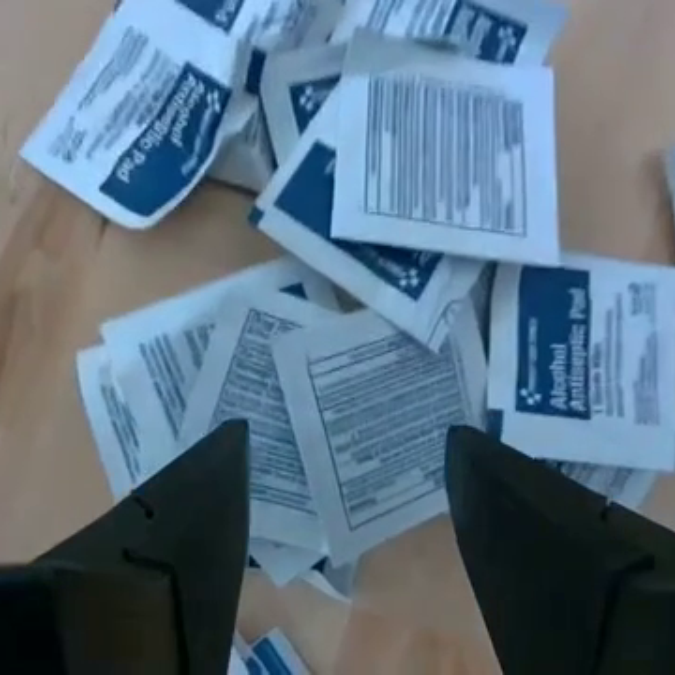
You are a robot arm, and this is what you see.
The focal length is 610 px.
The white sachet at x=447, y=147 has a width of 2.0 in.
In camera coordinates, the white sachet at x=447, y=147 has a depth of 5.4 in.
